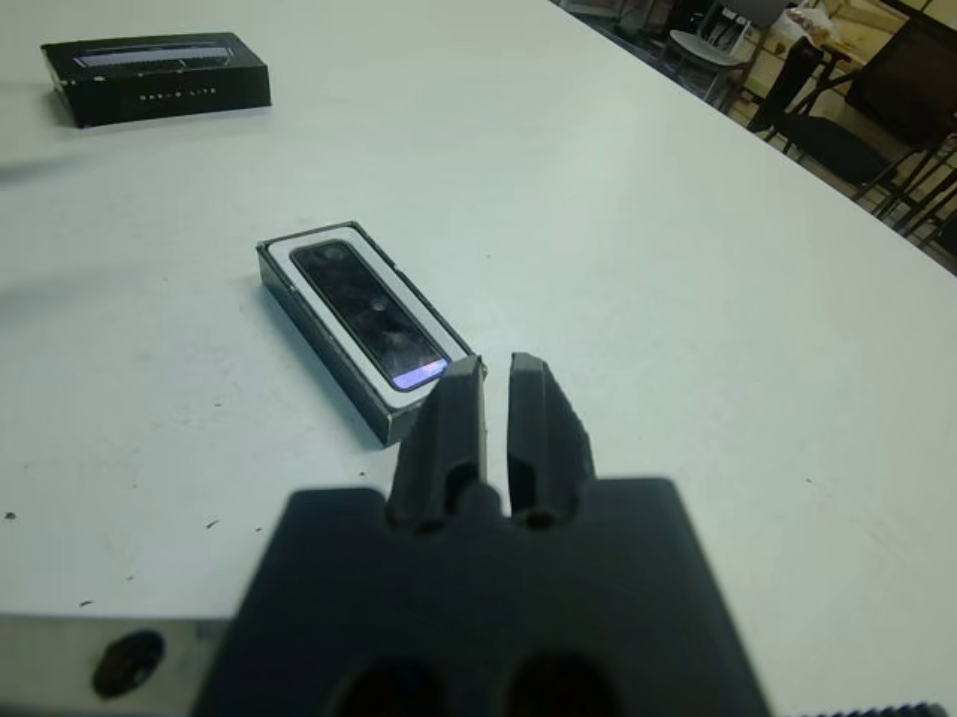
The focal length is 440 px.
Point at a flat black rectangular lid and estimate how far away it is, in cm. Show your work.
Location: (156, 76)
Edge pixels: (56, 86), (266, 66)
Apparent span = sqrt((266 - 56)**2 + (86 - 66)**2) = 211 px
Actual span ~ 11.1 cm
Distance from the camera = focal length * actual span / apparent span = 440 * 11.1 / 211 = 23.1 cm
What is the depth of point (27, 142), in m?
0.222
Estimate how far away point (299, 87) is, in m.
0.322
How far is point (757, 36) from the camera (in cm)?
236.5
